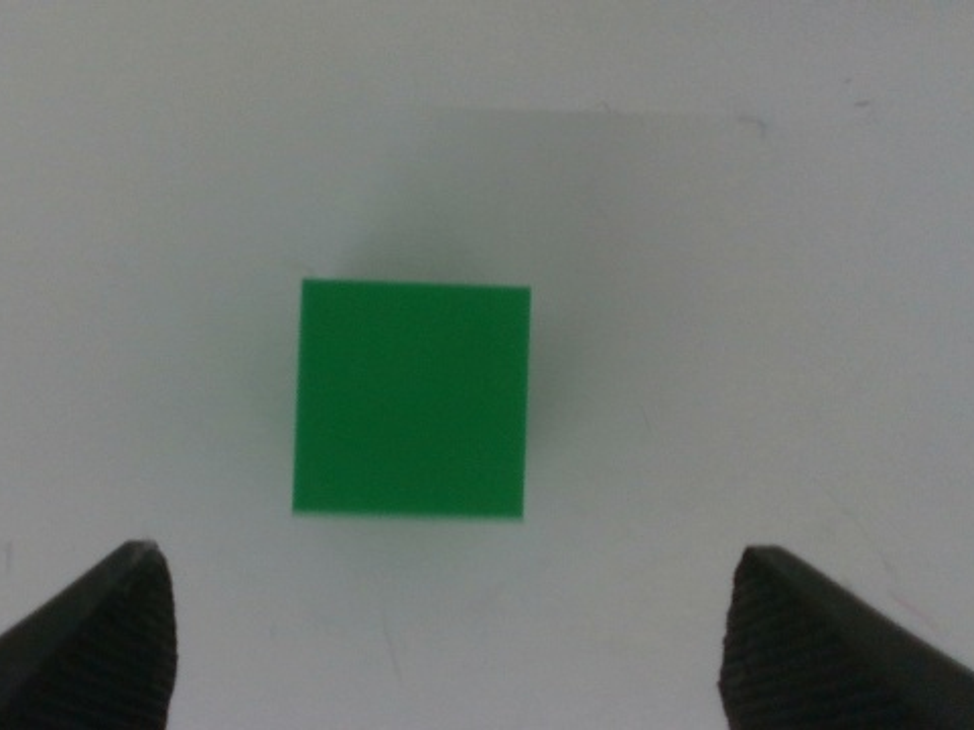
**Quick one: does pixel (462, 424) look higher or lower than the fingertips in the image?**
Higher

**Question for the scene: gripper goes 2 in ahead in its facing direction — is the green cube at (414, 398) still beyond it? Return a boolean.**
True

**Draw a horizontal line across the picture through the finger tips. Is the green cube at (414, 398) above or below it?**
Above

